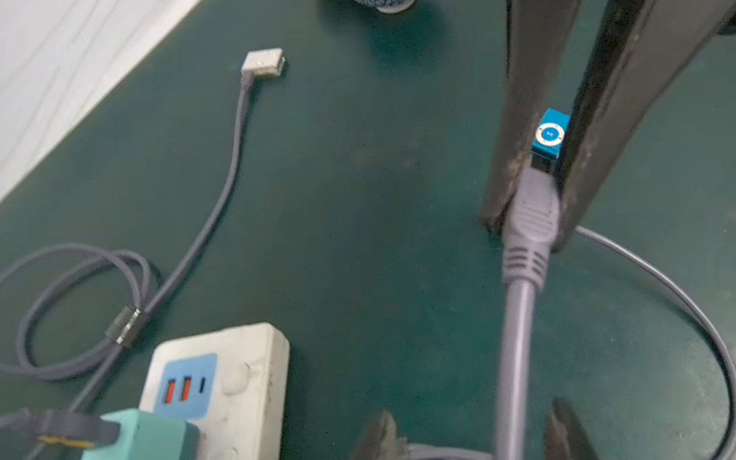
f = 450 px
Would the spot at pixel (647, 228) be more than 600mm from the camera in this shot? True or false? false
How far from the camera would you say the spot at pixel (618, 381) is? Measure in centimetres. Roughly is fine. Roughly 24cm.
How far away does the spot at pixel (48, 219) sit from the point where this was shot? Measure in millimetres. 471mm.
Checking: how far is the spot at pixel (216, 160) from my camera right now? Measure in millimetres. It's about 451mm away.
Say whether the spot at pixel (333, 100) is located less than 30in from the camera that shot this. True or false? true
